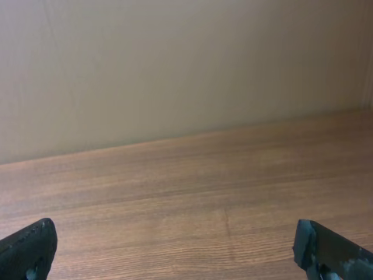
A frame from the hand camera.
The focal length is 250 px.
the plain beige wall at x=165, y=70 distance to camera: 22.9 inches.
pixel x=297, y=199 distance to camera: 14.8 inches.
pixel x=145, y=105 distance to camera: 24.1 inches.
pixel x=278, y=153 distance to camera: 19.6 inches.
